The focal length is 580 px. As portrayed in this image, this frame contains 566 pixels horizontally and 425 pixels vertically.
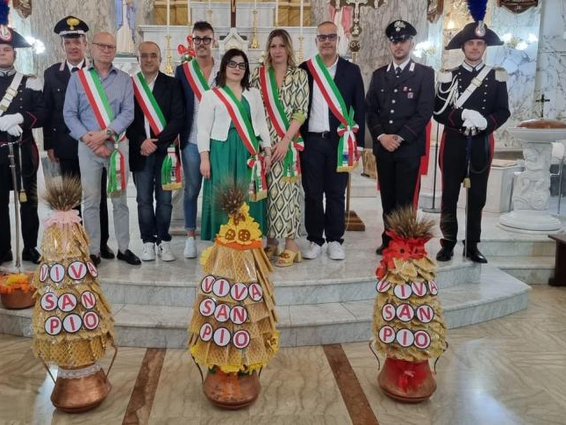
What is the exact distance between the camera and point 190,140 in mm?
4019

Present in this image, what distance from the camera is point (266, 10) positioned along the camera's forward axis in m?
8.00

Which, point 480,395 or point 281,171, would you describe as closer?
point 480,395

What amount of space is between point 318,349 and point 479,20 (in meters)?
2.58

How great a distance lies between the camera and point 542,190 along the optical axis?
5.76m

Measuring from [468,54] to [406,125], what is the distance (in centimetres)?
71

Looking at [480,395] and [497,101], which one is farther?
[497,101]

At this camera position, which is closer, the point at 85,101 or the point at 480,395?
the point at 480,395

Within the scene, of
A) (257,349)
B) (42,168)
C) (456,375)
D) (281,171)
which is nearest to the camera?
(257,349)

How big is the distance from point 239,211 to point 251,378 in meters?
0.83

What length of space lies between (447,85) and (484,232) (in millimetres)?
1893

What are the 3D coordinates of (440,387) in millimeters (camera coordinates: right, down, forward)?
(827, 924, 3122)

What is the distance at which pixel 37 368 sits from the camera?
3.23 meters

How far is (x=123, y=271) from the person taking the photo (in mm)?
3960

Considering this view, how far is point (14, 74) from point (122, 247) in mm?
1393

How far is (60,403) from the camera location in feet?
8.92

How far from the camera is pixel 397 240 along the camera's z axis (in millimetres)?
2855

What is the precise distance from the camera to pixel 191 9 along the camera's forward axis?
7.89 metres

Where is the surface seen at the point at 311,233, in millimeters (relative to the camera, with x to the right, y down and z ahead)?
(207, 153, 4341)

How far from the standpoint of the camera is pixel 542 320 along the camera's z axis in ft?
13.7

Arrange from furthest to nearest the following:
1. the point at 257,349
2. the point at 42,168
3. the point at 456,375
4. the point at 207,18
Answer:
1. the point at 207,18
2. the point at 42,168
3. the point at 456,375
4. the point at 257,349

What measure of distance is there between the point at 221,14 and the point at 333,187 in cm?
473

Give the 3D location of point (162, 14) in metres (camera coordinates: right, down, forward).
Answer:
(-1.69, -2.78, 8.12)
